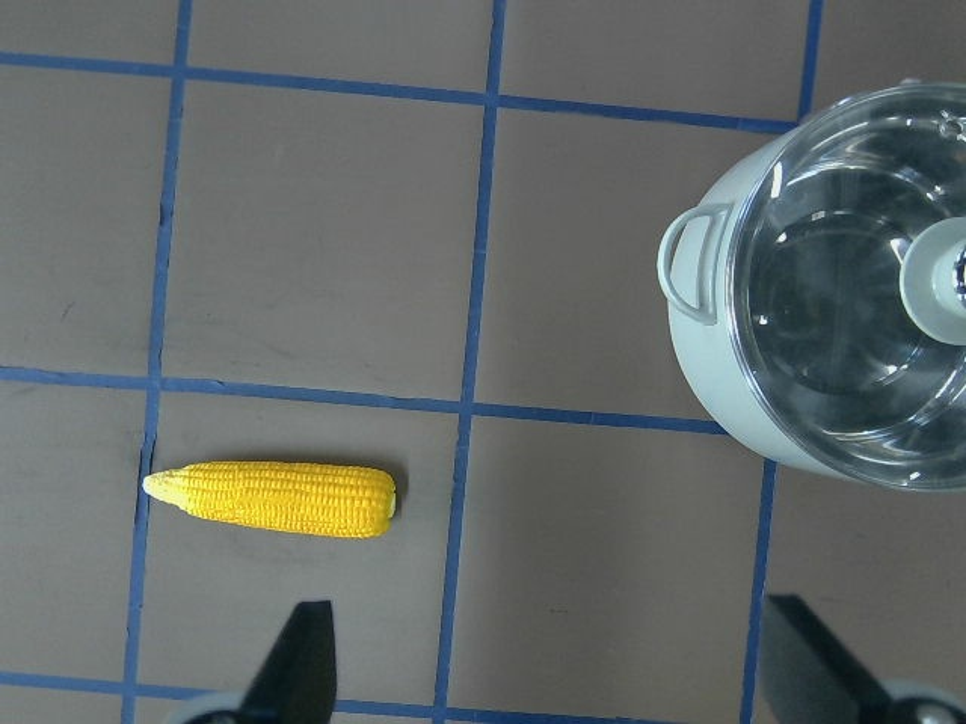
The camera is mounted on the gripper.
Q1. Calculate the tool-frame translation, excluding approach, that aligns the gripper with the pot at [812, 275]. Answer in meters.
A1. 0.221 m to the right, 0.085 m up

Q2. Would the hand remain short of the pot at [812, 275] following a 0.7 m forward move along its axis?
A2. No

